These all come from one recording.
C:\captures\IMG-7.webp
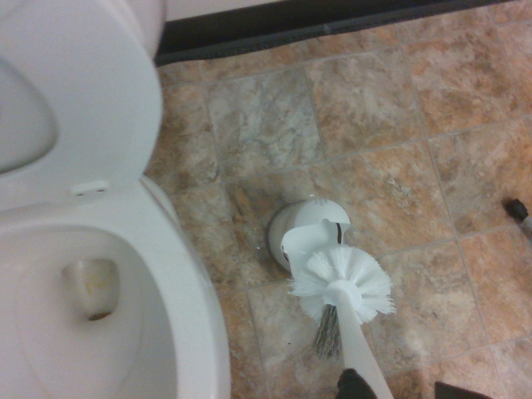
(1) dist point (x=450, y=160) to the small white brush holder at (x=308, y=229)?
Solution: It comes to 35.4 cm.
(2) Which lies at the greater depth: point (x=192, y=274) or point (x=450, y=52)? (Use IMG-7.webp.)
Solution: Farther: point (x=450, y=52)
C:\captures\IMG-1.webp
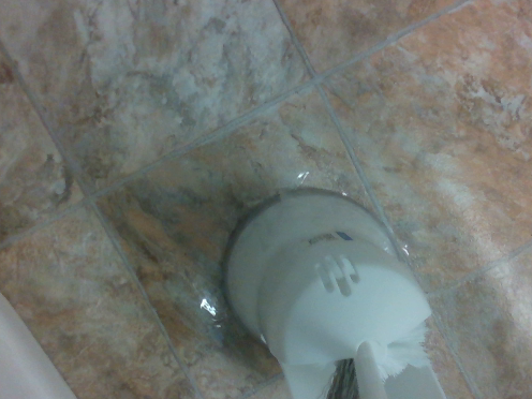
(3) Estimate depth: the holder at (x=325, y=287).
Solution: I'd say 34.7 cm.
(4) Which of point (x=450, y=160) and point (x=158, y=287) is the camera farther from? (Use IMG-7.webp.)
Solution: Point (x=450, y=160) sits farther back.
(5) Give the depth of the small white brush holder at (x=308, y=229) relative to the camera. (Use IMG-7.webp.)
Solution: About 77.0 cm from the camera.
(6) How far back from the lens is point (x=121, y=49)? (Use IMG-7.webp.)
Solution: Around 30.9 cm.
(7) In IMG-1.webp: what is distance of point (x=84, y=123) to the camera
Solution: It's 49.2 cm away.
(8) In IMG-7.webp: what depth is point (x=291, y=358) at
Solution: About 85.5 cm.
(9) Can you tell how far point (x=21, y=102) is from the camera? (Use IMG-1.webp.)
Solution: Looks like 48.7 cm.
